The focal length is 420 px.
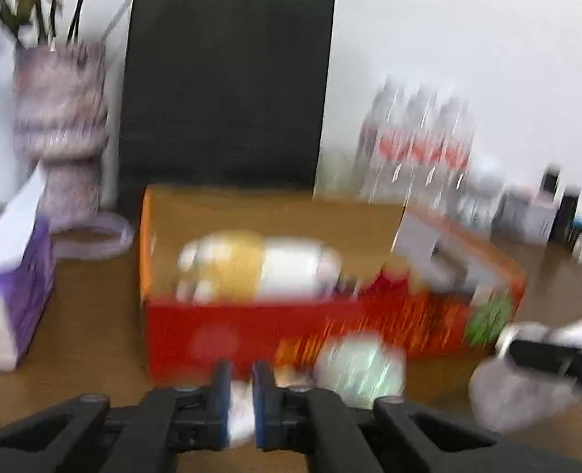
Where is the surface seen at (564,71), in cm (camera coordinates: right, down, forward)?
(58.4, -35.2, 70.9)

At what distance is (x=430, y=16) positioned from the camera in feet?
2.020

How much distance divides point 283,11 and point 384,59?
22.2cm

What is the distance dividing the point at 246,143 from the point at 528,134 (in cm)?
59.1

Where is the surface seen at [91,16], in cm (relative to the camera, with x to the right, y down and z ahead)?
(-27.6, -32.5, 50.2)

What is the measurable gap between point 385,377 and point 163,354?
0.142 meters

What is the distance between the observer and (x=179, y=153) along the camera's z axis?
503mm

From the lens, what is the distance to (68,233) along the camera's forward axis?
1.547 ft

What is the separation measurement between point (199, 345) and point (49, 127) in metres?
0.352

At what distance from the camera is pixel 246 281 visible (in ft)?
0.995

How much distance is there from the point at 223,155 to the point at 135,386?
32.7cm

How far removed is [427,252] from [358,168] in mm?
220

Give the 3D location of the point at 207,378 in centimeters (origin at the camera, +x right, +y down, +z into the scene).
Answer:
(-5.7, 9.8, 27.7)

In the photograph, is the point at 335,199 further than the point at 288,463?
Yes

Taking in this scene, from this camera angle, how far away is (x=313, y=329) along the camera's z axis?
0.927ft

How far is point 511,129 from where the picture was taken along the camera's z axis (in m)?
0.732

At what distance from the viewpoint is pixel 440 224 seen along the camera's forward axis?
47.4cm

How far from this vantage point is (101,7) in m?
0.501

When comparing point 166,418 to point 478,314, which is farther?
point 478,314

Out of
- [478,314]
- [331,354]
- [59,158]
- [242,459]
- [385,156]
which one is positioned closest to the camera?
[242,459]

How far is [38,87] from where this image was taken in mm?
416

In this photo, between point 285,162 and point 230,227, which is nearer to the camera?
point 230,227

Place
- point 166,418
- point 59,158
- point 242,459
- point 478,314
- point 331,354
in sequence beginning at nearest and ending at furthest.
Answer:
point 166,418, point 242,459, point 331,354, point 478,314, point 59,158
